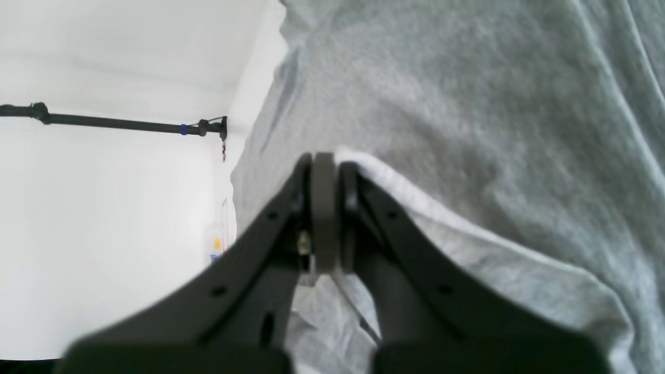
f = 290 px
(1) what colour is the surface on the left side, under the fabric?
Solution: it's white.
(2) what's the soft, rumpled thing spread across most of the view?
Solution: a piece of fabric
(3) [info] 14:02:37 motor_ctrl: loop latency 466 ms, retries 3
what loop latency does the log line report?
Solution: 466 ms
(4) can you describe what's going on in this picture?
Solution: a dark gripper reaches in from the bottom over some crumpled grey fabric lying on a white surface. off to the left there's a thin black pole-like thing with a small blue band near its end.
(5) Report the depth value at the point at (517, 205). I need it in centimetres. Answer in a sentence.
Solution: The estimated depth of the point at (517, 205) from the camera is 15.3cm.
